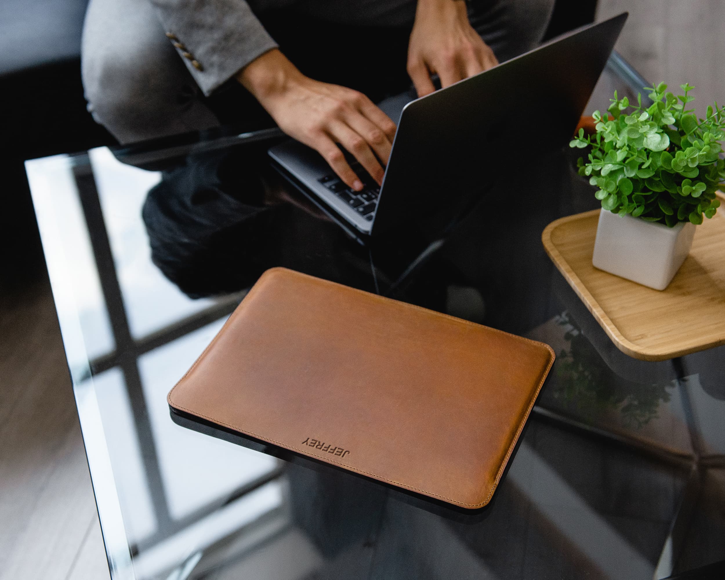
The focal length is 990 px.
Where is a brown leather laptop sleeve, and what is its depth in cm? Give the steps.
Position in the image: (368, 384)
Opposite edges: (206, 349), (525, 419)
Span in pixels = sqrt((525 - 206)**2 + (419 - 349)**2) = 327 px
True span ~ 28.4 cm
Depth = focal length * true span / span in pixels = 990 * 28.4 / 327 = 86.0 cm
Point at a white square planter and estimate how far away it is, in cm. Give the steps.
Position in the image: (641, 248)
Opposite edges: (594, 242), (686, 255)
Span in pixels = sqrt((686 - 594)**2 + (255 - 242)**2) = 93 px
True span ~ 8.8 cm
Depth = focal length * true span / span in pixels = 990 * 8.8 / 93 = 93.7 cm
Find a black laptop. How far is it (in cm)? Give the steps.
Position in the image: (463, 134)
Opposite edges: (324, 206), (625, 18)
Span in pixels = sqrt((625 - 324)**2 + (206 - 18)**2) = 355 px
True span ~ 36.4 cm
Depth = focal length * true span / span in pixels = 990 * 36.4 / 355 = 101.5 cm
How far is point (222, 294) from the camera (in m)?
0.983
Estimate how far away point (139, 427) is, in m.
0.880
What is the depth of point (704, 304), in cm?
93.6
